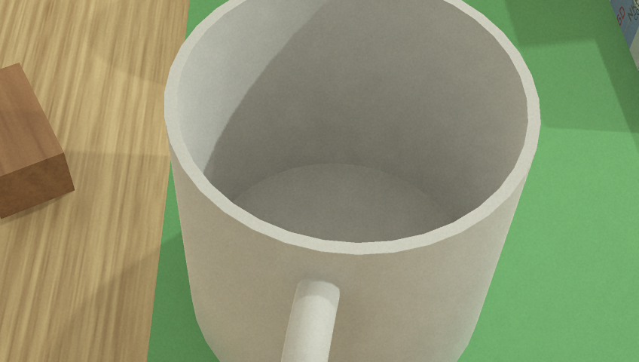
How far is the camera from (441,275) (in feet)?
0.728

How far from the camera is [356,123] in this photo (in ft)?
1.004

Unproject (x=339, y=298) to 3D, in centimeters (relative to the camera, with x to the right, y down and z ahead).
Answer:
(0.5, 2.7, 22.1)

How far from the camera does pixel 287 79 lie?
0.936 feet

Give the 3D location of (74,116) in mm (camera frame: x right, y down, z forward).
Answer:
(-87, -23, 338)

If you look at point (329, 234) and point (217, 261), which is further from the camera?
point (329, 234)

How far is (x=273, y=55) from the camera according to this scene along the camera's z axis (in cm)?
27.4

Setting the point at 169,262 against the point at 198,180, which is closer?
the point at 198,180

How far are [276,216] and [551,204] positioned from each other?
0.305 ft

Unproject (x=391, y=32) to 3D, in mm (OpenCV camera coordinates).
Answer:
(20, -42, 271)

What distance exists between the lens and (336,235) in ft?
1.004

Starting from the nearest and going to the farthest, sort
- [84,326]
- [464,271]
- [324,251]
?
[324,251] < [464,271] < [84,326]

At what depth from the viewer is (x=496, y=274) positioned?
0.304 meters

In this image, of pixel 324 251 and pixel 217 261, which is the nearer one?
pixel 324 251

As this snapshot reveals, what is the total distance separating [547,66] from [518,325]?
11.2 centimetres

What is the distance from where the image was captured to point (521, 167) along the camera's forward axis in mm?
221

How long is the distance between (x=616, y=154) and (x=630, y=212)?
2.4 cm

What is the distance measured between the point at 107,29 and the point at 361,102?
0.119 m

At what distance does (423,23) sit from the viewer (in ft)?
0.866

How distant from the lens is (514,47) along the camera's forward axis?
0.800 feet

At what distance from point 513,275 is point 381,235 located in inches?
1.72

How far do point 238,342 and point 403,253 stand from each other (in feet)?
0.233

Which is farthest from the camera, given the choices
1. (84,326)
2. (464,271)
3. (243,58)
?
(84,326)
